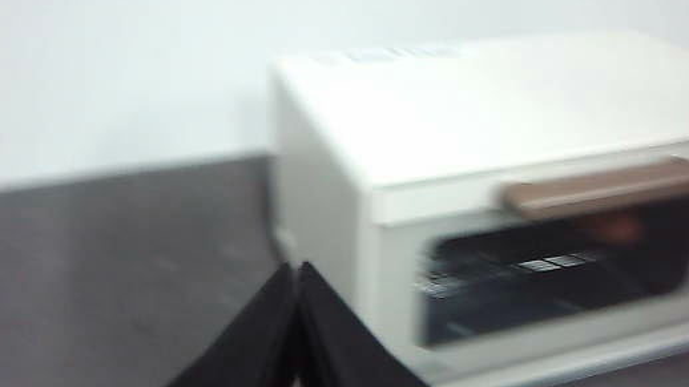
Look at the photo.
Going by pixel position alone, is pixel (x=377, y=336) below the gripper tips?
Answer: Yes
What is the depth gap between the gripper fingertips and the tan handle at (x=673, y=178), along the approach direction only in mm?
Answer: 215 millimeters
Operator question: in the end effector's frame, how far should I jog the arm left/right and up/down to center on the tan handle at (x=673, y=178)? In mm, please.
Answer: Right by 217 millimeters / down by 77 millimeters
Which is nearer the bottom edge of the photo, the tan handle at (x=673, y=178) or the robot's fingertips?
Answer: The robot's fingertips
